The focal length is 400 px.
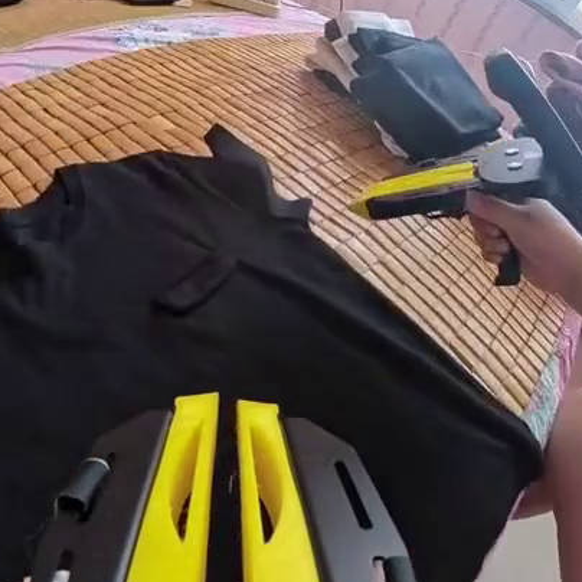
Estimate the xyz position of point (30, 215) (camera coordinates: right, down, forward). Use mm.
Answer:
(-227, -80, 319)

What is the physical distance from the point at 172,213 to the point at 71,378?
7.35 inches

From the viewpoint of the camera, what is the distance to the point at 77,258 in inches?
12.25

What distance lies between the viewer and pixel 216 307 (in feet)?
1.060

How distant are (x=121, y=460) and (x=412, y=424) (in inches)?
10.92

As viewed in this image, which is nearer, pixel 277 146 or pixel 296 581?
pixel 296 581

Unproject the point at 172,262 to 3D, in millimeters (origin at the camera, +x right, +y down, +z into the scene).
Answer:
(-99, -26, 337)

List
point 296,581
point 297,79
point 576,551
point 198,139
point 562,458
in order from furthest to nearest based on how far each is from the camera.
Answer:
point 297,79
point 198,139
point 562,458
point 576,551
point 296,581

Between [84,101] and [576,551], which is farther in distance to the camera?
[84,101]

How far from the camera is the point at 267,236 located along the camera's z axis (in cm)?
38.8

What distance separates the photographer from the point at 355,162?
54.6 cm

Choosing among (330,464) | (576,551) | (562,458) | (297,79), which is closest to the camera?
(330,464)

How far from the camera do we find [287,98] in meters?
0.611

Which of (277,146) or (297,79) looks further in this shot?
(297,79)

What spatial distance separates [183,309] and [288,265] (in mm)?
109

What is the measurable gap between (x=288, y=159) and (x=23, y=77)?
1.366 ft

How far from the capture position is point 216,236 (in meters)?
0.369

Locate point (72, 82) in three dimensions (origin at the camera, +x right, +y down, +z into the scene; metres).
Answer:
(-0.293, -0.317, 0.502)

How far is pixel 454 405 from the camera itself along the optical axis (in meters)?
0.336

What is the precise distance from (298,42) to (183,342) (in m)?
0.799

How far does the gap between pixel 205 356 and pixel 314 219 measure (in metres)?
0.209

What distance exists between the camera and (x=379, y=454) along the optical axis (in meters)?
0.286

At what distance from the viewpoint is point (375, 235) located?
17.72 inches
